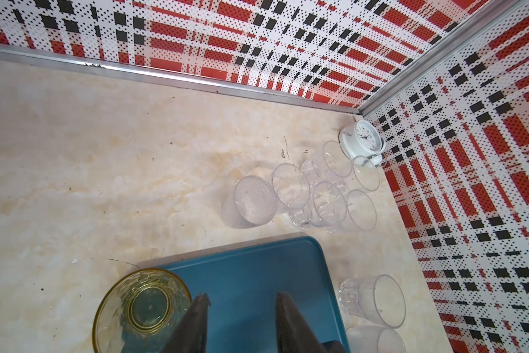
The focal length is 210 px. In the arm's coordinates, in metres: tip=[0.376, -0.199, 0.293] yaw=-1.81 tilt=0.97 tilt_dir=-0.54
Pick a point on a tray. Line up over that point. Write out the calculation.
Tray: pixel (242, 277)
Going straight down, the gripper lands at: (185, 297)
Offset right in the image ≈ 0.123 m
Offset up in the image ≈ 0.026 m
Image right, in the arm's axes = (cos(yaw), sin(yaw)) = (cos(-1.81), sin(-1.81)) = (-0.237, -0.972)
Image up, in the arm's axes = (-sin(yaw), cos(yaw)) = (0.972, -0.237)
Move = offset right * image right + offset up * image up = 0.123 * (-0.237, -0.972) + 0.026 * (0.972, -0.237) = (-0.004, -0.126) m
New position = tip + move = (0.376, -0.199) + (-0.004, -0.126) = (0.372, -0.325) m
Distance to move = sqrt((-0.004)^2 + (-0.126)^2) = 0.126 m
Lined up already (within 0.02 m)? 0.126 >= 0.02, so no
